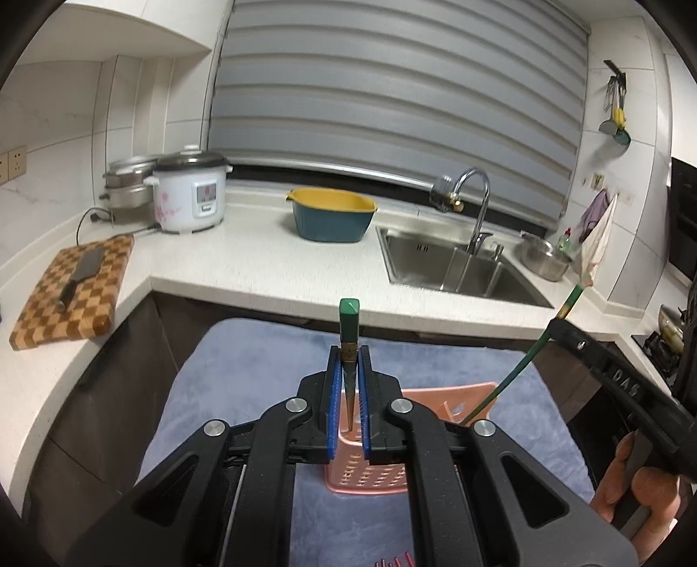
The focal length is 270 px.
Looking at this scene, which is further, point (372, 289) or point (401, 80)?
point (401, 80)

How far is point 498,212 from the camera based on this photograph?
1.066 m

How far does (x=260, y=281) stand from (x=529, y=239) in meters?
1.051

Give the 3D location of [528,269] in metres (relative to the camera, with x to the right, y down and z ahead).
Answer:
(0.747, -0.056, 0.936)

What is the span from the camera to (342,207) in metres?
0.885

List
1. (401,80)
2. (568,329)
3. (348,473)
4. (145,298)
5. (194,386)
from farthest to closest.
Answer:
(401,80) → (145,298) → (194,386) → (348,473) → (568,329)

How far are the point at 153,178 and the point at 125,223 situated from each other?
25.1 cm

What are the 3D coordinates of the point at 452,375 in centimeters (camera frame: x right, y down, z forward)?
(19.6, 17.3, 46.0)

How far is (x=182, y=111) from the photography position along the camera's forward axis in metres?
0.763

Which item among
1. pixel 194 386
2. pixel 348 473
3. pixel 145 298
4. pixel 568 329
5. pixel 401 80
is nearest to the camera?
pixel 568 329

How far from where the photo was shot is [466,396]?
0.862 feet

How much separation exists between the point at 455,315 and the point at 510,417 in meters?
0.257

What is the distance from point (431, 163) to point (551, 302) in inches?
27.05

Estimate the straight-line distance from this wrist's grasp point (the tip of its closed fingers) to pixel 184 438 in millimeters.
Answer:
318

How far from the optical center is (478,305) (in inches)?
24.07

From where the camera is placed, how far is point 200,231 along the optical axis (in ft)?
2.340

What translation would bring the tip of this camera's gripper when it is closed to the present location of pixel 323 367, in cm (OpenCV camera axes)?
(-4.4, 11.0, 31.3)

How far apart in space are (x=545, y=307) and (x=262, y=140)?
1154 mm

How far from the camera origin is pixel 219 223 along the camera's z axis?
785 mm

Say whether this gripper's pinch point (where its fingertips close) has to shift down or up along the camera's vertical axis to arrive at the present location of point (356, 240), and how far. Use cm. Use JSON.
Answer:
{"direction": "up", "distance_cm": 16.5}

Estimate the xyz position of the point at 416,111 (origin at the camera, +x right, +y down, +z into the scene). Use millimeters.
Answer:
(254, -648, 843)

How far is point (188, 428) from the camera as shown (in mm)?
285

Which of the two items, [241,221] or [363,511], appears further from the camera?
[241,221]

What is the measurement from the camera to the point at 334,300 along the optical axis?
0.534 m

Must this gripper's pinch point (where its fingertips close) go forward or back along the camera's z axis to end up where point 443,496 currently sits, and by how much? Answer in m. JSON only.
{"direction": "back", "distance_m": 0.095}

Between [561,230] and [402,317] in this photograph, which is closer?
[402,317]

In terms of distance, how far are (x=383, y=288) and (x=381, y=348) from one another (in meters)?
0.149
